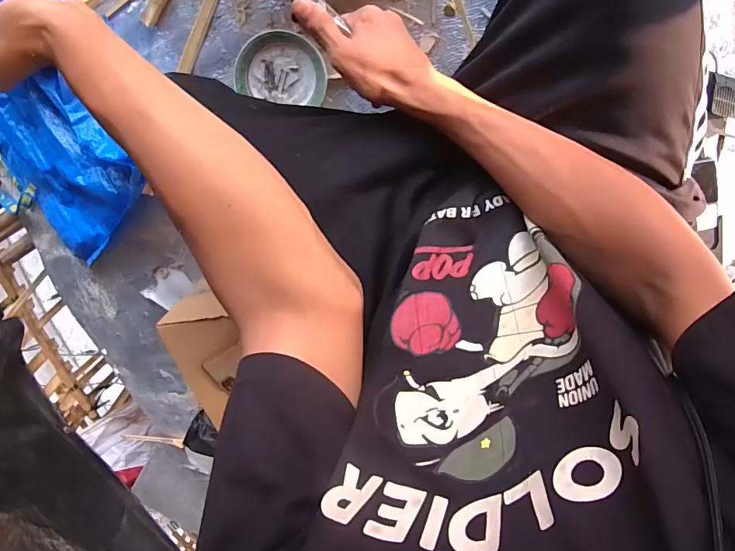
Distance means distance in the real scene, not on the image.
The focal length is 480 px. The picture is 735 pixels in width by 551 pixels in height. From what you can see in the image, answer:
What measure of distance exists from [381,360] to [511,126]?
190 mm

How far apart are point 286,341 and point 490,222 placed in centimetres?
18.0

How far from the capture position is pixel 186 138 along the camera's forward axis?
261 mm

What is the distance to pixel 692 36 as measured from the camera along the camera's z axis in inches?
10.48

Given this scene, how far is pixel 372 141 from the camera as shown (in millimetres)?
422

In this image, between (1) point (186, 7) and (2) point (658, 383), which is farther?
(1) point (186, 7)

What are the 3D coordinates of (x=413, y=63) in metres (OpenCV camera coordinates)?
(0.040, -0.173, 0.363)

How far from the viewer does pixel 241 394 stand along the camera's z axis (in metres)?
0.270

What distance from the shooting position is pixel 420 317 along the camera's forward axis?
335 mm

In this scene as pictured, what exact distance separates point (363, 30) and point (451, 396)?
0.298 metres

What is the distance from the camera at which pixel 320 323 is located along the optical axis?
0.281 m

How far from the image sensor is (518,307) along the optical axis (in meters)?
0.313

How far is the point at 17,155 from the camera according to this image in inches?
28.89

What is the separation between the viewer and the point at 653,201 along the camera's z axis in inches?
10.33

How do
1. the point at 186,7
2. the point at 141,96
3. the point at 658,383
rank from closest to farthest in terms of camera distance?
the point at 658,383, the point at 141,96, the point at 186,7

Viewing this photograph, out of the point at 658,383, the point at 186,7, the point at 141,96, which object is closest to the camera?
the point at 658,383

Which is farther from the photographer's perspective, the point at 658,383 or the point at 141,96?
the point at 141,96

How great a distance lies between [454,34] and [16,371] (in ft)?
4.591

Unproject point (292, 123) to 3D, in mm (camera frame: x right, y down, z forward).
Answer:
(-70, -144, 432)

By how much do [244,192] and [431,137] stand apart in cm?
21.4

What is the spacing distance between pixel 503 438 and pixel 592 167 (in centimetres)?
18.2

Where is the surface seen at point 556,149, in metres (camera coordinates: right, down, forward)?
(0.132, -0.085, 0.304)
